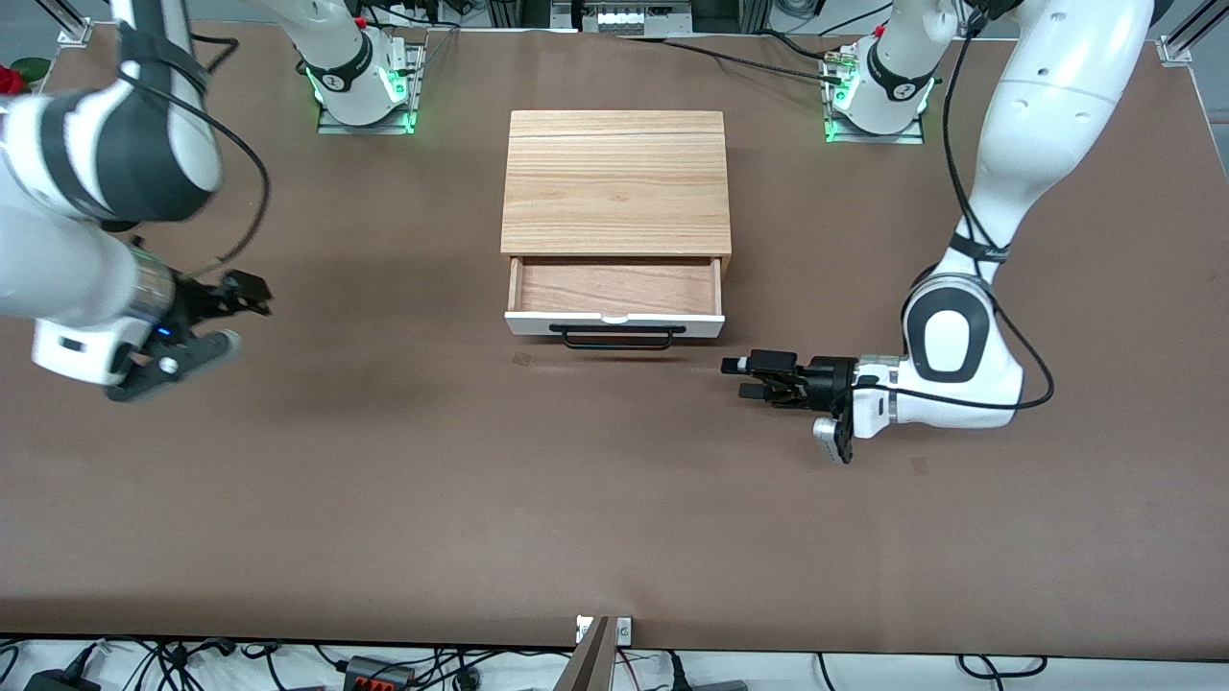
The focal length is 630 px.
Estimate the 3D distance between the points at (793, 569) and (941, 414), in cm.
39.3
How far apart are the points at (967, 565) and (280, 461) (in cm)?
113.4
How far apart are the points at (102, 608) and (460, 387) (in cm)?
63.8
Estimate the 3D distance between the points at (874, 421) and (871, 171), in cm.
68.7
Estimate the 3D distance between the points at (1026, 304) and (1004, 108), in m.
0.636
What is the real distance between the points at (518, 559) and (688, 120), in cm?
75.9
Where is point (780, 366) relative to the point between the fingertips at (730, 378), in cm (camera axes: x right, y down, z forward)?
4.5, -2.1, -9.8
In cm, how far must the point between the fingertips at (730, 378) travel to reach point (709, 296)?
16.6
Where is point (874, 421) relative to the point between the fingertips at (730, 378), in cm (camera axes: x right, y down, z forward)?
14.0, 4.3, -15.6
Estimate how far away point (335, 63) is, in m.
1.128
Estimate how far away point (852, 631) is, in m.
0.965
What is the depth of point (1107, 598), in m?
0.980
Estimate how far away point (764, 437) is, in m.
1.064
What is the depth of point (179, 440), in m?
1.063
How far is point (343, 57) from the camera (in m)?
1.129
